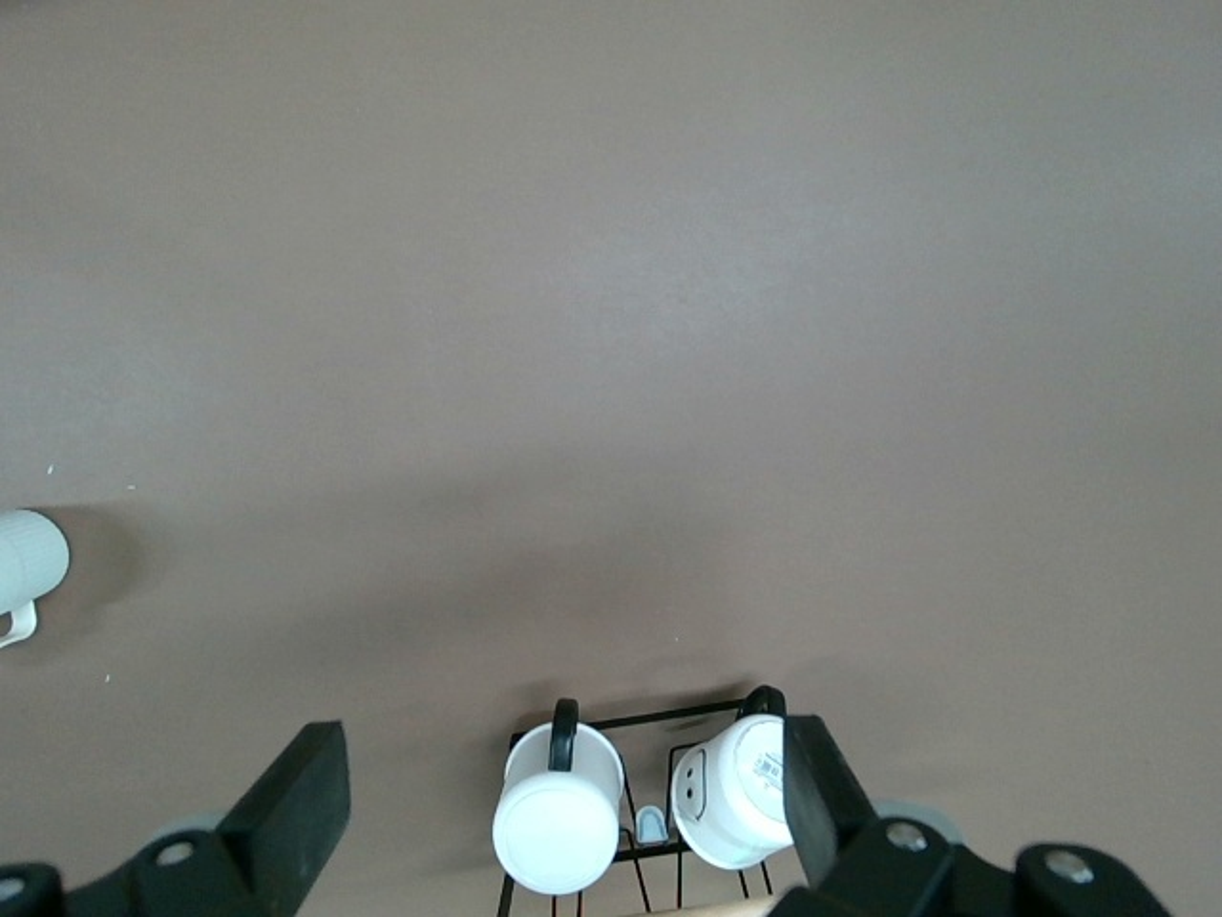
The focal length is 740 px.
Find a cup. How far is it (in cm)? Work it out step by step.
Pixel: (558, 810)
Endpoints: (505, 785), (617, 809)
Size in the image = √((617 − 505)² + (809 − 785)²) = 115 px
True size ≈ 8.0 cm
Distance = focal length × true size / size in the image = 740 × 8.0 / 115 = 51.5 cm
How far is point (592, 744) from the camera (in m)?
0.572
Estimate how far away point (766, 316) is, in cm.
60.5
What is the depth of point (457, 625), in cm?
64.0
